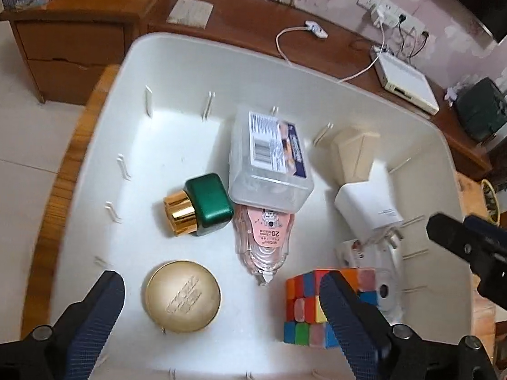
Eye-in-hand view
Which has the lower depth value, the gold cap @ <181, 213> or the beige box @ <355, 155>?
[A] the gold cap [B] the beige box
A
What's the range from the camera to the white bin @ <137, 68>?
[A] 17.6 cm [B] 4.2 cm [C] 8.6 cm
A
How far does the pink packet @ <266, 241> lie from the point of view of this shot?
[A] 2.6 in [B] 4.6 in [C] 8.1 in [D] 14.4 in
C
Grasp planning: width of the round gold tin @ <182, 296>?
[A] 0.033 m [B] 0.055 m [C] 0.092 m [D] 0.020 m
B
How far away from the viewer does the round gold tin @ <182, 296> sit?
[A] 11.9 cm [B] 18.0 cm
B
